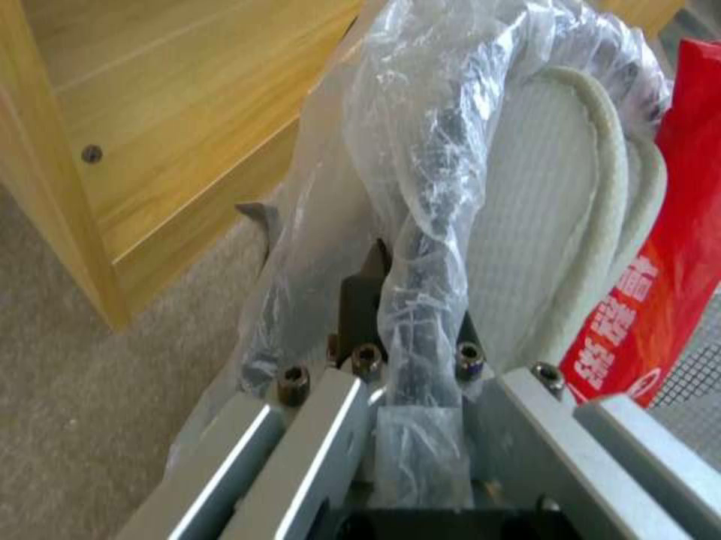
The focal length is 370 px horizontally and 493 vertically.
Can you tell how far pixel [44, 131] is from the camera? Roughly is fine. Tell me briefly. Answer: It's roughly 17 cm from the lens.
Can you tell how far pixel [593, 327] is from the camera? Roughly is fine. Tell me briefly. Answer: It's roughly 18 cm from the lens.
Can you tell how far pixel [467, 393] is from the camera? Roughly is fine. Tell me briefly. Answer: It's roughly 11 cm from the lens.
